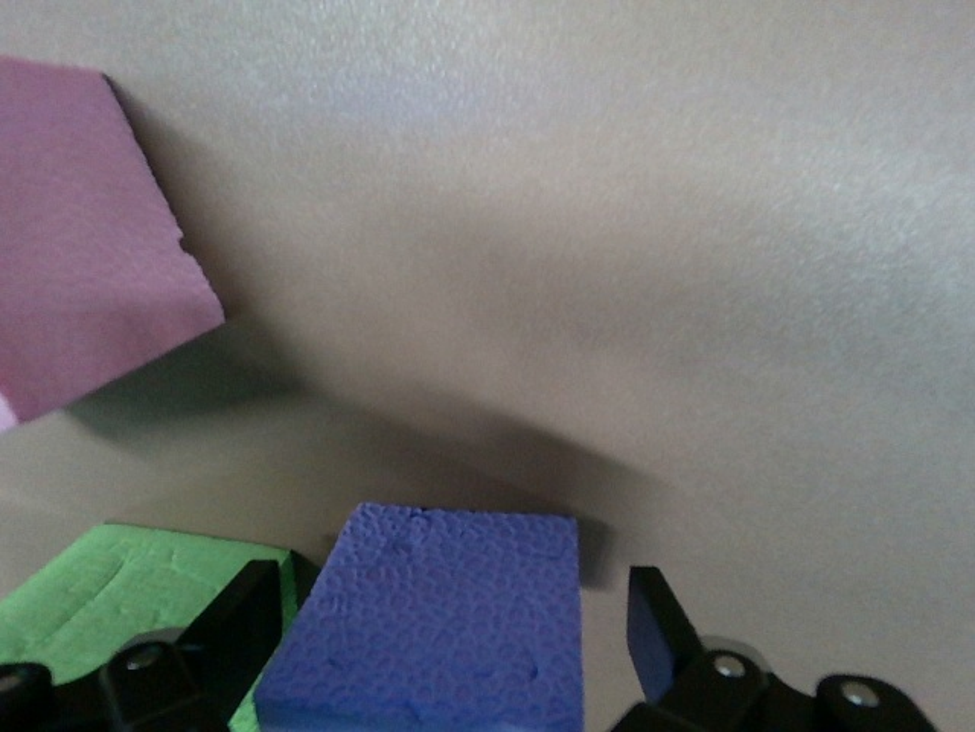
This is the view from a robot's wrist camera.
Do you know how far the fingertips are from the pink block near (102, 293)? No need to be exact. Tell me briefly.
Something like 4 in.
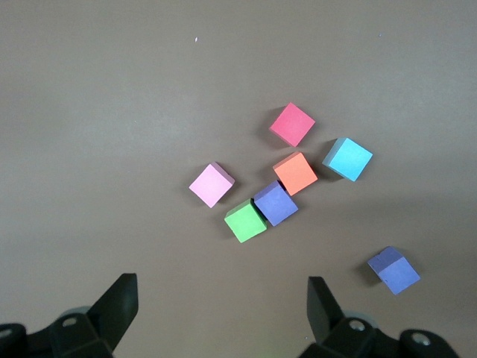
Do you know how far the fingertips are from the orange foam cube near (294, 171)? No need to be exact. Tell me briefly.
Something like 16 in.
